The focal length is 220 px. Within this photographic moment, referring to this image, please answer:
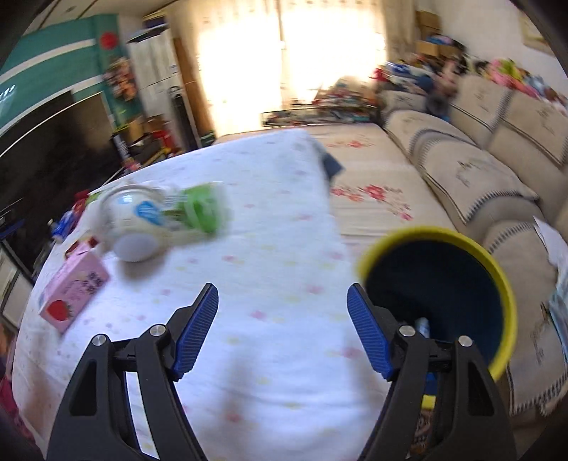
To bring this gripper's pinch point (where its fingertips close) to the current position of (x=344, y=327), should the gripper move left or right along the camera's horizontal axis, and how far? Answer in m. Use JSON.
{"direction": "right", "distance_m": 0.044}

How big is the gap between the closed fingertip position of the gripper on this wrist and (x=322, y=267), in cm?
6.4

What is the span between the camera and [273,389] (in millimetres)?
117

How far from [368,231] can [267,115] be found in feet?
6.775

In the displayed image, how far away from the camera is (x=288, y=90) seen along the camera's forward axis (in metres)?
2.253

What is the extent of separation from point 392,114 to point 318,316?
192.5 cm

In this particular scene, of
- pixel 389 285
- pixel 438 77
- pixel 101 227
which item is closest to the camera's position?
pixel 101 227

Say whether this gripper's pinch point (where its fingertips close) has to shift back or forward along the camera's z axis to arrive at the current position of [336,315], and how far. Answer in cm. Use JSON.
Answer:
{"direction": "forward", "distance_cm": 2.1}

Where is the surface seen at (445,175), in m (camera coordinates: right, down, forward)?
(0.809, -0.283, 0.831)

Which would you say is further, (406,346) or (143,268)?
(143,268)

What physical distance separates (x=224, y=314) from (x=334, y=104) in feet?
8.086

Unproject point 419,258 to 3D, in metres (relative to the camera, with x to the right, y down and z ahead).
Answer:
(0.196, 0.037, 0.265)

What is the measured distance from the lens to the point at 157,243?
0.217 m

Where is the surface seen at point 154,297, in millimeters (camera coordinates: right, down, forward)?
(-126, 64, 182)

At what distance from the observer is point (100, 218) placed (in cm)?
18.6

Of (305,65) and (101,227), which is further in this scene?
(305,65)

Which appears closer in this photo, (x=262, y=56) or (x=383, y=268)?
(x=383, y=268)

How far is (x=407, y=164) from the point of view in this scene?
129.1 centimetres

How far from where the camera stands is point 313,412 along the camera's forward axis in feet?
0.334

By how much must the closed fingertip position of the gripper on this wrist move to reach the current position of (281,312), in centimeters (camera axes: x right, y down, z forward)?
(-0.2, 2.5, 3.0)

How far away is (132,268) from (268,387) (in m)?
0.203

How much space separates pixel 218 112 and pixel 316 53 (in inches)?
56.52

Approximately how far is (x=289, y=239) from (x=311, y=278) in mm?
50

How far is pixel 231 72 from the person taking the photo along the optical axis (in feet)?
6.843

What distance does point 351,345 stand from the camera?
13.1 cm

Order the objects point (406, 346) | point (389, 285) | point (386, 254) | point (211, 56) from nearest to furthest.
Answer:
point (406, 346), point (386, 254), point (389, 285), point (211, 56)

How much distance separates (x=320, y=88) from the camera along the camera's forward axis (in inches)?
85.88
